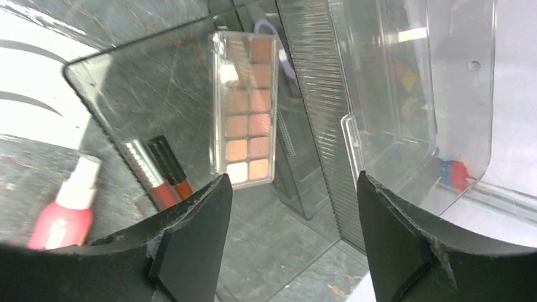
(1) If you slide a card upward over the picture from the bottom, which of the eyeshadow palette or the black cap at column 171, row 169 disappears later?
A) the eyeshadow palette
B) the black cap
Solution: A
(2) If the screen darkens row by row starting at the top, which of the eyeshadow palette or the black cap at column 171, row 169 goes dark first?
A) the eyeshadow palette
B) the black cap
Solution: A
